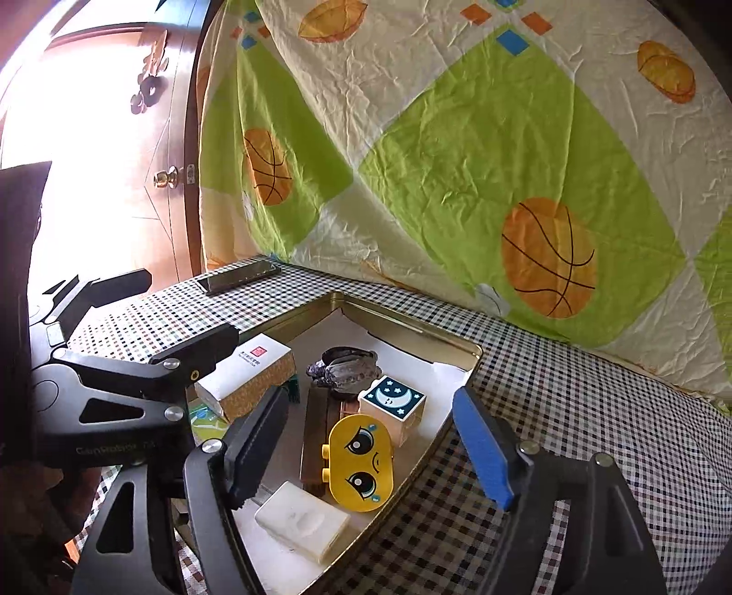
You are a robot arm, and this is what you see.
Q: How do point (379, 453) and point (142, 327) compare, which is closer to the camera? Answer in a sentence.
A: Of point (142, 327) and point (379, 453), the one nearer the lens is point (379, 453).
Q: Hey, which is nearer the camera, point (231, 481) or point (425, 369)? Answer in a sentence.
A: Between point (231, 481) and point (425, 369), the one closer to the camera is point (231, 481).
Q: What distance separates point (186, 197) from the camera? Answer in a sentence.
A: The distance between the lens and point (186, 197) is 22.5 inches.
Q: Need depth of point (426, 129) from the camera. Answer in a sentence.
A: Relative to the camera, point (426, 129) sits at a depth of 12.6 inches.
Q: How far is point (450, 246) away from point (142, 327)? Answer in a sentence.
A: In the real scene, point (450, 246) and point (142, 327) are separated by 18.6 inches, point to point.
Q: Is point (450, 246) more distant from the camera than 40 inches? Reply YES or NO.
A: NO
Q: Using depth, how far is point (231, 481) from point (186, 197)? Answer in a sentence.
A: Between point (231, 481) and point (186, 197), the distance is 29.8 inches.
